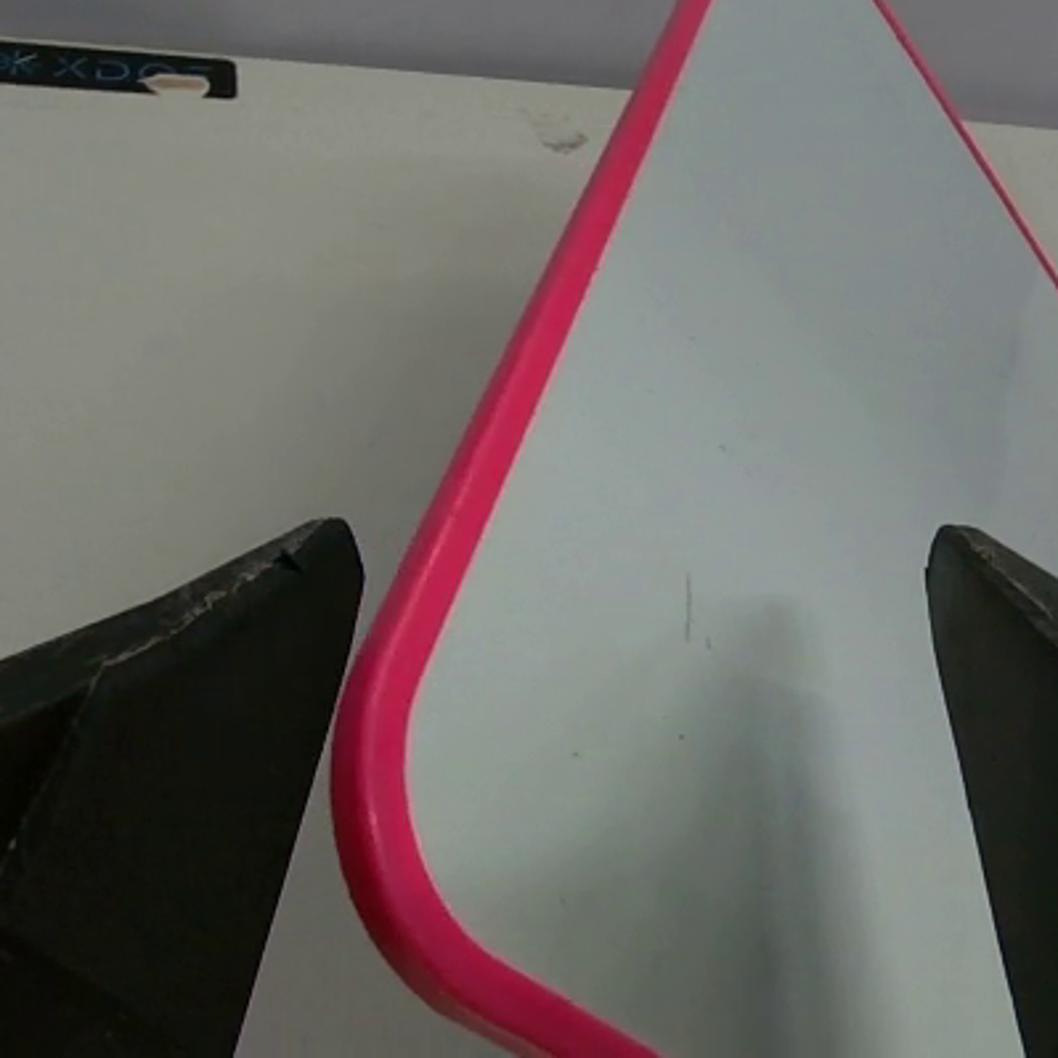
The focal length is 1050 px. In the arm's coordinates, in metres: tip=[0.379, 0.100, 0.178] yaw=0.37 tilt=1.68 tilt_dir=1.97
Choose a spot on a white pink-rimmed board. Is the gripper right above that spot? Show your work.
White pink-rimmed board: at (650, 804)
Going straight down, the gripper lands at: (637, 549)
Offset right in the image ≈ 0.005 m
Offset up in the image ≈ -0.034 m
Image right, in the arm's axes = (cos(yaw), sin(yaw)) = (cos(0.37), sin(0.37)) = (0.932, 0.362)
Image up, in the arm's axes = (-sin(yaw), cos(yaw)) = (-0.362, 0.932)
Move = offset right · image right + offset up · image up = 0.005 · (0.932, 0.362) + (-0.034) · (-0.362, 0.932) = (0.017, -0.030) m
Goal = tip + move = (0.379, 0.100) + (0.017, -0.030) = (0.396, 0.070) m
Distance to move = √(0.017² + (-0.030)²) = 0.034 m
Lined up (within 0.02 m)? 0.034 ≥ 0.02, so no
